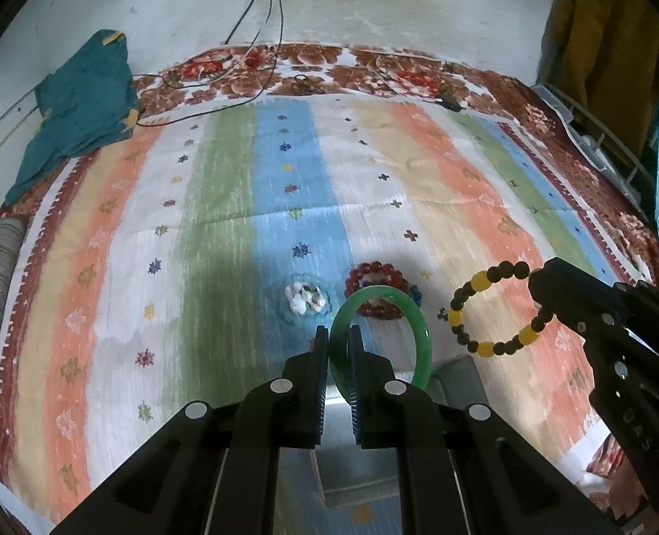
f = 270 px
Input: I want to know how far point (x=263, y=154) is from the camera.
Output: 42.7 cm
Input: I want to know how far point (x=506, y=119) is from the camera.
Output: 68.8 cm
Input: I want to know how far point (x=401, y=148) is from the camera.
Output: 46.9 cm
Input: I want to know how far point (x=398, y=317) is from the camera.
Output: 28.2 cm
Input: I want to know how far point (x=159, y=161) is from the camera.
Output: 40.6 cm
